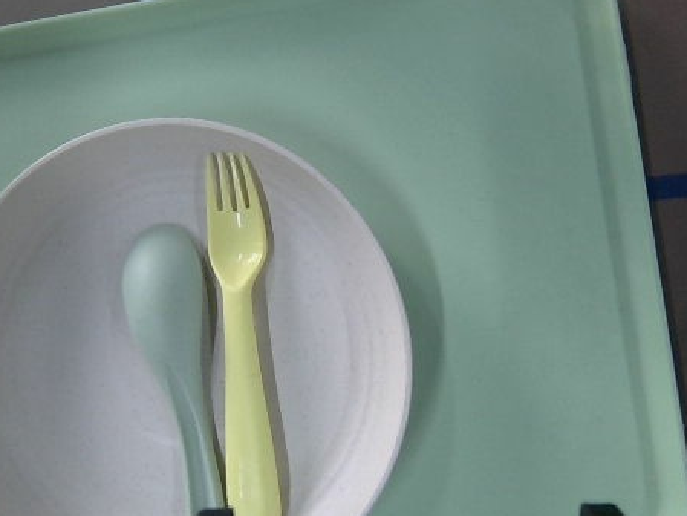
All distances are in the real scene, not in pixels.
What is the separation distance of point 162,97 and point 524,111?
6.20 inches

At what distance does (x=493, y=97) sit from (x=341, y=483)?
17.1 cm

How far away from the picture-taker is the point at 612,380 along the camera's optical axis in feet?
0.94

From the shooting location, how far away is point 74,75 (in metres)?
0.32

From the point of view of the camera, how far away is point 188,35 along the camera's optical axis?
319 mm

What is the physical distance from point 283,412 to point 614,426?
13.6 centimetres

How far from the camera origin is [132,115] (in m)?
0.32

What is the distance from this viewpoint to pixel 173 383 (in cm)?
29.8

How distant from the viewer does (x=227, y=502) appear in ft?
0.99

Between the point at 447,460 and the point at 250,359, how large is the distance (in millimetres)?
92

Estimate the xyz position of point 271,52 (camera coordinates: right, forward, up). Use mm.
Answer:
(-31, 314, 90)

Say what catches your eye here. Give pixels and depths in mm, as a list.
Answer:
- plate (45, 371): 311 mm

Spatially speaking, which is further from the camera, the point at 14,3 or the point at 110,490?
the point at 14,3

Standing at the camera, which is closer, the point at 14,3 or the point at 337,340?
the point at 337,340

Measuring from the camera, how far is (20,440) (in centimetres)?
30.7

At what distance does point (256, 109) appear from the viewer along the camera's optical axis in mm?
313

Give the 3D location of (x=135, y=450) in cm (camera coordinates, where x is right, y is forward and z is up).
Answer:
(-9.0, 30.7, -8.4)
